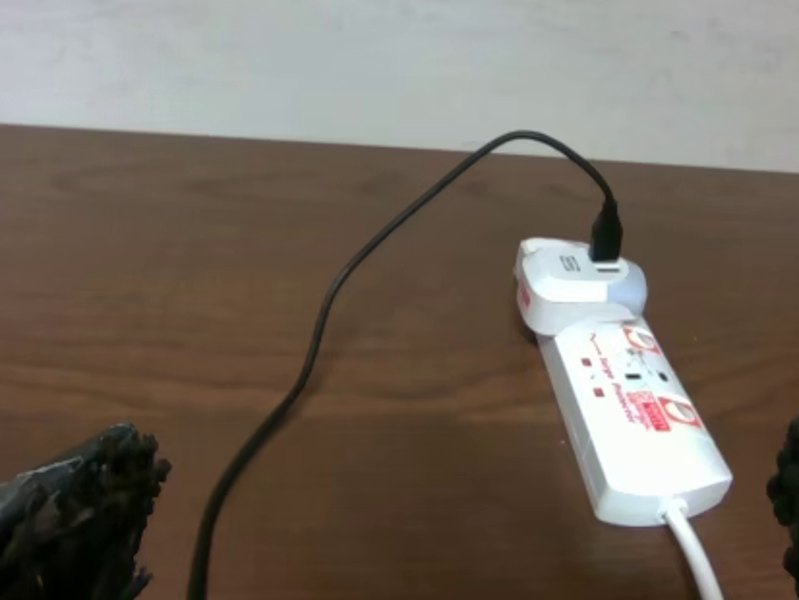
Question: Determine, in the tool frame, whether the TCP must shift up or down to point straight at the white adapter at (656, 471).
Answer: Down.

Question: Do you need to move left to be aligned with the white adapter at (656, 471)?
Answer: No.

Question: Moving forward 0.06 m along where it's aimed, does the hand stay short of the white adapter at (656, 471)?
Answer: Yes.

